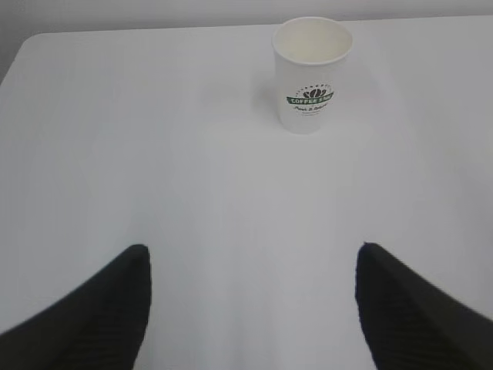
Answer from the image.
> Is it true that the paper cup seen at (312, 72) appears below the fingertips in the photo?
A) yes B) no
B)
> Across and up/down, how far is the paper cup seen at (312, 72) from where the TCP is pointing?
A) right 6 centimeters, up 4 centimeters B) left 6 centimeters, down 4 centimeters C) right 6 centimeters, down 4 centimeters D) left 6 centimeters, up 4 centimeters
A)
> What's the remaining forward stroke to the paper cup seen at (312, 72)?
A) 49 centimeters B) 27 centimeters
B)
